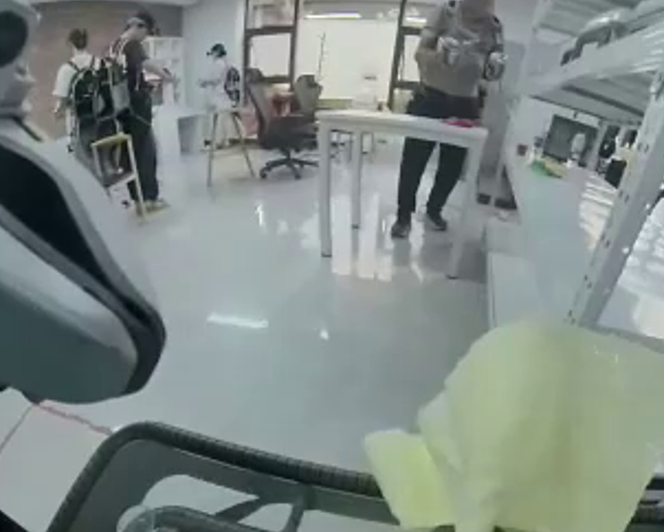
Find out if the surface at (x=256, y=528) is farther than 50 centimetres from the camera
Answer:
nope
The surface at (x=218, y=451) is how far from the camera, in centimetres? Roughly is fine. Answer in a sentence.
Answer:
From the lens, the surface at (x=218, y=451) is about 24 centimetres away.
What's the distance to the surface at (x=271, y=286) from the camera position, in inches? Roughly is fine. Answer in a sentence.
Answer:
Looking through the camera, the surface at (x=271, y=286) is about 71 inches away.
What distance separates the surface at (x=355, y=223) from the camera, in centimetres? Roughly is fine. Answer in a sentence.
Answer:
From the lens, the surface at (x=355, y=223) is about 243 centimetres away.
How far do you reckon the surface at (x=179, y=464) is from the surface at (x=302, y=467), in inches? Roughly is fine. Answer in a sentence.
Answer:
The segment joining the surface at (x=179, y=464) and the surface at (x=302, y=467) has a length of 4 inches.
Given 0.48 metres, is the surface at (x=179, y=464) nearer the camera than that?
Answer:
yep
